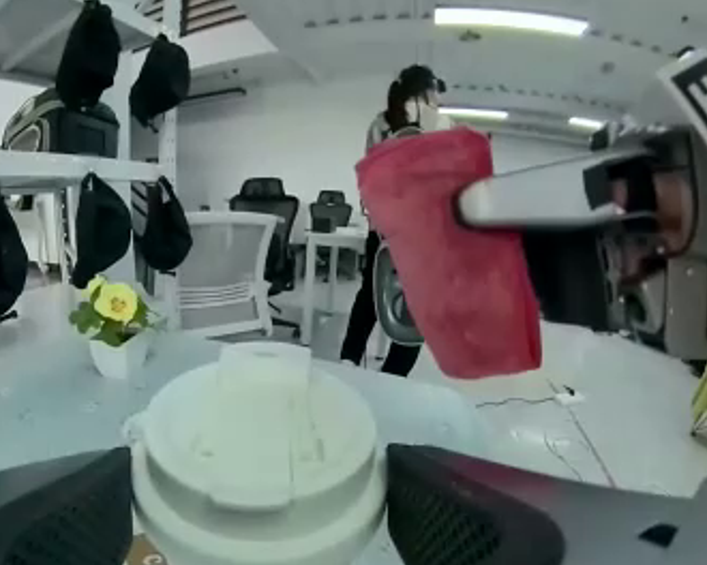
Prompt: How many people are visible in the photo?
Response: One person is visible in the photo.

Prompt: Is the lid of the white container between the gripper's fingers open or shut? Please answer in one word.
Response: Shut

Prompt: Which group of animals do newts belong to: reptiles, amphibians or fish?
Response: Newts are amphibians.

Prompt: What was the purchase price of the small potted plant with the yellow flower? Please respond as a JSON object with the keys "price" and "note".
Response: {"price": null, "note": "The purchase price cannot be determined from the photo."}

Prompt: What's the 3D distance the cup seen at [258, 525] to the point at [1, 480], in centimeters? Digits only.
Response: 5.8

